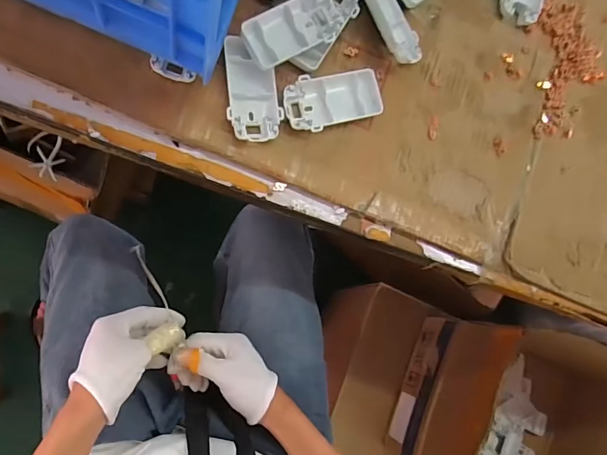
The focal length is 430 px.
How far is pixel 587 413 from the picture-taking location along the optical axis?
79.0cm

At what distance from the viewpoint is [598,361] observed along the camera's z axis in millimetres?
758

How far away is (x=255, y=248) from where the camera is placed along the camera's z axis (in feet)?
1.888

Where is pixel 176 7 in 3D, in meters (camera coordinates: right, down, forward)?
(-0.091, -0.152, 0.309)

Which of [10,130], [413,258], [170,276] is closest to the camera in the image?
[413,258]

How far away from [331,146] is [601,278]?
330mm

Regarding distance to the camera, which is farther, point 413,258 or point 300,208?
point 413,258

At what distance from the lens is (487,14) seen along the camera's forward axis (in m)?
0.515

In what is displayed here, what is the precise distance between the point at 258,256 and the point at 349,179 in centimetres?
18.5

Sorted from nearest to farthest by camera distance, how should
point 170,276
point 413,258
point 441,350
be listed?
point 413,258 → point 441,350 → point 170,276

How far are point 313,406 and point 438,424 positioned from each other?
0.308m

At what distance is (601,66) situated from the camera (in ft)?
1.794

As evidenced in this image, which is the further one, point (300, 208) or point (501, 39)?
point (501, 39)

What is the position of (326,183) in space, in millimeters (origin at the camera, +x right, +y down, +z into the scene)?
(18, -41, 436)

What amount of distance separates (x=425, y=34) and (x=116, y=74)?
311mm

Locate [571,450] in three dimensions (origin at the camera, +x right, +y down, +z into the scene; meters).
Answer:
(0.466, 0.399, 0.821)

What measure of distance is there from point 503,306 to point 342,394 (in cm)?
53.4

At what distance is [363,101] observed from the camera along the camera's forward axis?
44.9 centimetres

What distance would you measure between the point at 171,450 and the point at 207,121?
1.075ft

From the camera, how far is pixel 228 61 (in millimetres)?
406

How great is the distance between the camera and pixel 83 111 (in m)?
0.373

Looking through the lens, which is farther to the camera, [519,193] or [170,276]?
[170,276]

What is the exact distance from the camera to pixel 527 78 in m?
0.520
